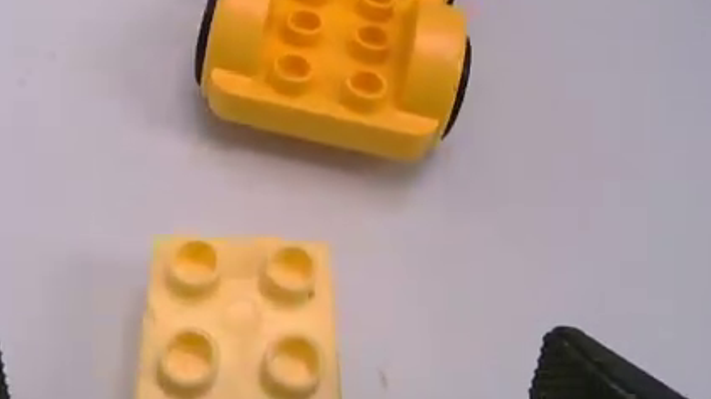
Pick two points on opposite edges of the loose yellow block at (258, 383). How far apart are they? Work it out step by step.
True size ≈ 3.2 cm
Endpoints: (135, 383), (339, 383)
Size in pixels = 339 - 135 = 204 px
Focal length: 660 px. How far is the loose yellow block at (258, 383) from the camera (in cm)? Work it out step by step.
Distance = focal length × true size / size in pixels = 660 × 3.2 / 204 = 10.4 cm
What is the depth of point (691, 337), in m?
0.14
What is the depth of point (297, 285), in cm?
11.3
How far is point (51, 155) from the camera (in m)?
0.15
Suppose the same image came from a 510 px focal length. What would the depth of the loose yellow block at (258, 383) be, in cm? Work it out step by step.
Distance = focal length × true size / size in pixels = 510 × 3.2 / 204 = 8.0 cm
